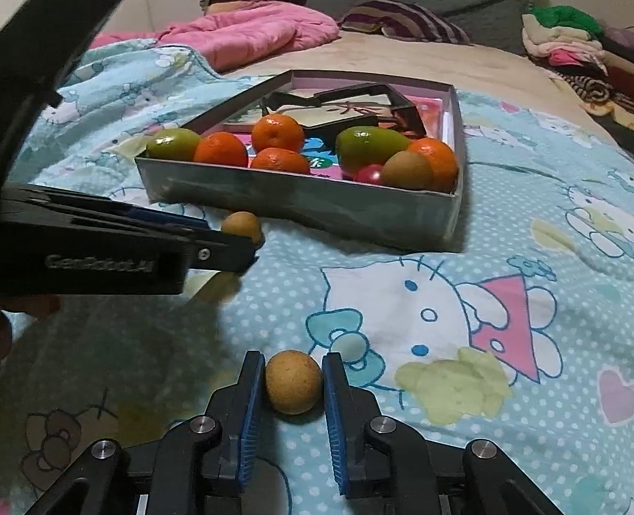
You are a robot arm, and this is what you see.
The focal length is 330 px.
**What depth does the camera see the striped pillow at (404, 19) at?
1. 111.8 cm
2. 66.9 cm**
1.

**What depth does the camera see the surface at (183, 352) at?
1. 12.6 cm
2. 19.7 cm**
1.

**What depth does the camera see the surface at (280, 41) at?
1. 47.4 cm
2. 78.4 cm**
2.

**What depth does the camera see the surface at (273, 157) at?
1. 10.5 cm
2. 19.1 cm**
2.

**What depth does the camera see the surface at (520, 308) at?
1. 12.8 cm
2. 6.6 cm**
1.

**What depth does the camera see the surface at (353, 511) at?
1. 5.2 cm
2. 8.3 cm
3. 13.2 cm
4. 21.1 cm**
2.

